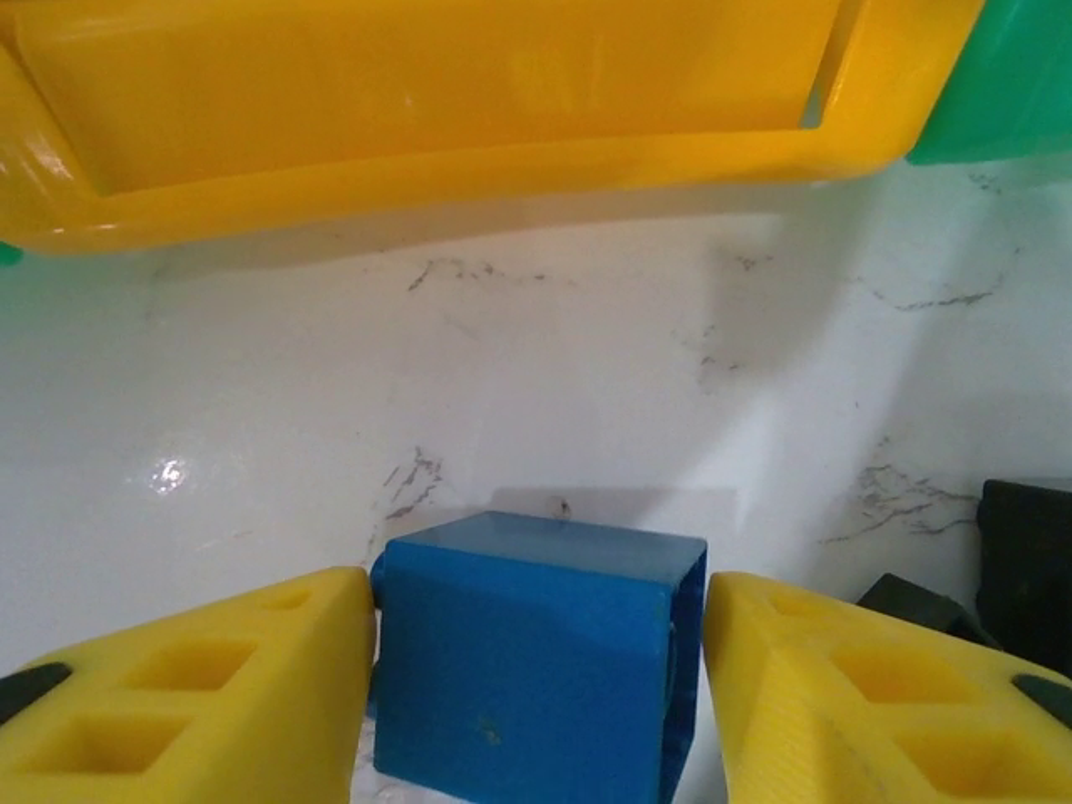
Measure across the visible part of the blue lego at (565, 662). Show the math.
Real size ≈ 4.7 cm
Edges: (380, 651), (698, 671)
Size in pixels = √((698 − 380)² + (671 − 651)²) = 319 px
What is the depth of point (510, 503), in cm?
11.7
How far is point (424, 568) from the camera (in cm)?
8.8
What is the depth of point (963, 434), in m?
0.122
